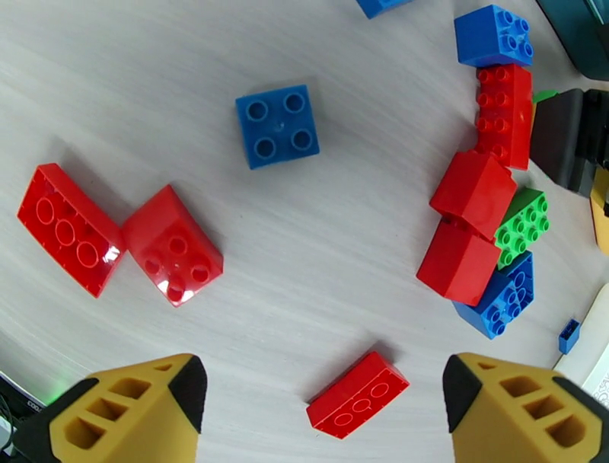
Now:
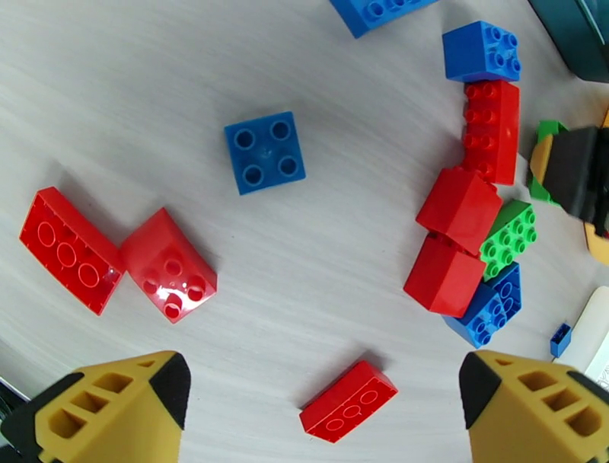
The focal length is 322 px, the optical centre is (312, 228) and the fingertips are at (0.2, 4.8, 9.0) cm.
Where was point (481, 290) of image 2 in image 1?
[495, 278]
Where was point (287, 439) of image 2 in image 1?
[293, 434]
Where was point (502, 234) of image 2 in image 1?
[515, 221]
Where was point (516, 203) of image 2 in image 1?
[529, 191]
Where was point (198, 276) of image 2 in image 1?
[203, 257]
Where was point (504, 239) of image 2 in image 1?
[517, 226]
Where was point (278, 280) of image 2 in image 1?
[288, 263]
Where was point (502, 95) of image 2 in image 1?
[515, 79]
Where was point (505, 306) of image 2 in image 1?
[518, 295]
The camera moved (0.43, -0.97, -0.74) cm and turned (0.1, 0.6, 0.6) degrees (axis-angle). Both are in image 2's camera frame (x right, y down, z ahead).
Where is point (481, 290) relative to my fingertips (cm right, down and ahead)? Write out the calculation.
In image 1: (495, 278)
Lens distortion: small
Corrected for the turn = (495, 278) rotated by (-0.1, -0.6, -0.6) degrees = (491, 276)
Shift in y = 276 − 290 = -14 px
Pixels from centre = 276 − 228 = 48 px
Depth = (focal length × move down − pixels from centre × move ahead) / shift = (322 × (-0.97) − 48 × (-0.74)) / (-14) = (-312.34 − (-35.52)) / (-14) = -276.82 / (-14) = 19.8 cm
Right of the camera ≈ 11.9 cm
Down from the camera ≈ 4.3 cm
Offset = (right, down, depth) − fingertips = (11.9, 4.3, 19.8) − (0.2, 4.8, 9.0) = (11.7, -0.5, 10.8) cm
Would the fingertips close on that exact spot? no
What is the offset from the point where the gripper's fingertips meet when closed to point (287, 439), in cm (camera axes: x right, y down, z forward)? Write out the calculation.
In image 1: (293, 434)
Lens distortion: small
Corrected for the turn = (293, 434) rotated by (-0.1, -0.6, -0.6) degrees = (292, 435)
Shift in x = 292 − 287 = 5 px, too small to triangulate
Estimated depth ≈ 20.7 cm
Right of the camera ≈ -2.0 cm
Down from the camera ≈ 16.4 cm
Offset = (right, down, depth) − fingertips = (-2.0, 16.4, 20.7) − (0.2, 4.8, 9.0) = (-2.2, 11.6, 11.7) cm
Would the fingertips close on that exact spot? no
